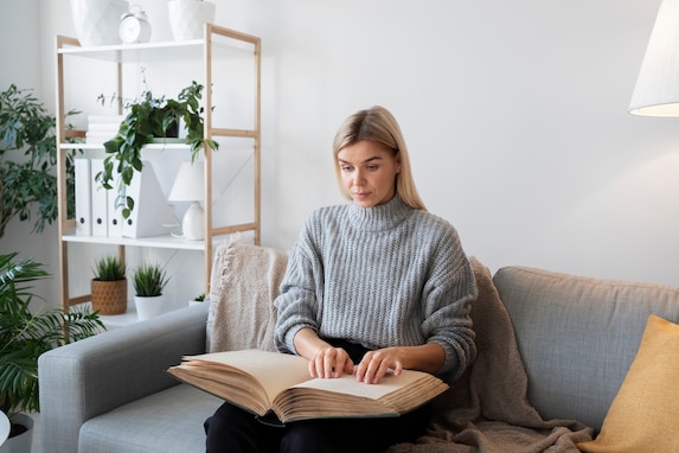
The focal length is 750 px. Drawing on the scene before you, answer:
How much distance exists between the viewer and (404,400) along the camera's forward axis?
1401mm

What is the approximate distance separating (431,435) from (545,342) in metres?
0.35

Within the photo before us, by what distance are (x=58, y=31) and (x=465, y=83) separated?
1849 millimetres

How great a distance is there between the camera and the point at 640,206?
88.7 inches

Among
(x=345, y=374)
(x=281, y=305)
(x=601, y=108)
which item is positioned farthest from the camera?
(x=601, y=108)

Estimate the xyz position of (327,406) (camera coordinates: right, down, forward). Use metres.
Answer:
(-0.02, 0.33, 1.37)

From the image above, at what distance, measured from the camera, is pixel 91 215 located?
2.91 metres

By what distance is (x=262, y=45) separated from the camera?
9.14ft

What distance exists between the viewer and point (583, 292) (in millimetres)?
1767

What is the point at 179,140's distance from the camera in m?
2.67

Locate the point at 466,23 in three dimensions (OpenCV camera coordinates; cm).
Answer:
(41, -66, 243)

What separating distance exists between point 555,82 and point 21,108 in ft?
6.95

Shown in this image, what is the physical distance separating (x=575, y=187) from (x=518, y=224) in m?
0.21

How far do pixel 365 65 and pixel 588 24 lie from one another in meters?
0.75

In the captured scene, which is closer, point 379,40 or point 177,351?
point 177,351

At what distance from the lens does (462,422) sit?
1704 mm

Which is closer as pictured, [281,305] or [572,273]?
[281,305]

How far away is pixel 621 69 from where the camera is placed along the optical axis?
2.24 m

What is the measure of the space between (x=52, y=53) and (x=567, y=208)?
89.9 inches

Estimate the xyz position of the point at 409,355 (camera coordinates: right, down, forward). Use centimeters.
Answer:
(15, 27, 158)

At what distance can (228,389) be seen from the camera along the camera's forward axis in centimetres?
146

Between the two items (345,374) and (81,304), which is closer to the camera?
(345,374)

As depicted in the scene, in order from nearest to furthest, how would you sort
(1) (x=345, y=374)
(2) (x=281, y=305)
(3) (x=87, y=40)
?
(1) (x=345, y=374) < (2) (x=281, y=305) < (3) (x=87, y=40)
